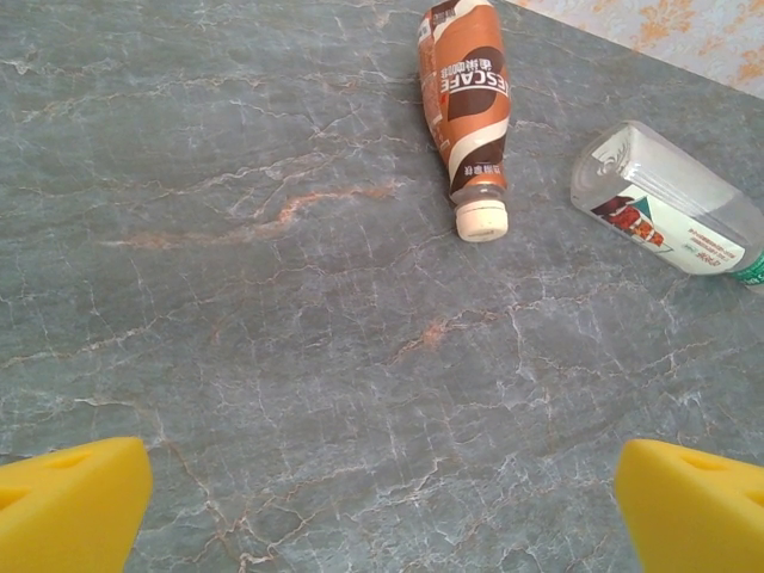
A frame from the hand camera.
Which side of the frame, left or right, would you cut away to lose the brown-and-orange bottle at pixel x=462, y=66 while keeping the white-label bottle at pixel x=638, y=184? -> left
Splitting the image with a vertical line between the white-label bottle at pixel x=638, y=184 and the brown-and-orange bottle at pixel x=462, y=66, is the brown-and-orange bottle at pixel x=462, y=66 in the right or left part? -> left
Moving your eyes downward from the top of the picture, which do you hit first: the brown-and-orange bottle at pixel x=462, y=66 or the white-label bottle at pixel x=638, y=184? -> the brown-and-orange bottle
